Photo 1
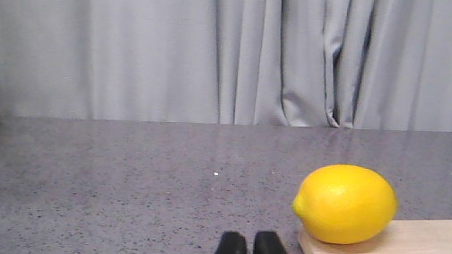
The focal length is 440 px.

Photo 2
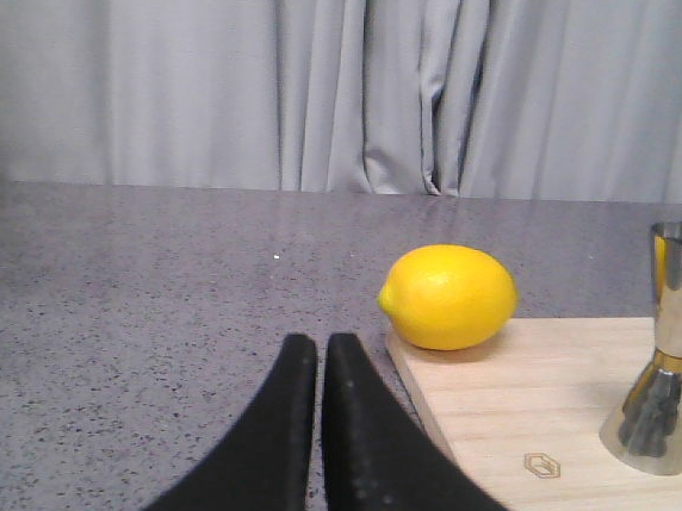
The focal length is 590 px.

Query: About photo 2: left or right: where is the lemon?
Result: right
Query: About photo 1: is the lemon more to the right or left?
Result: right
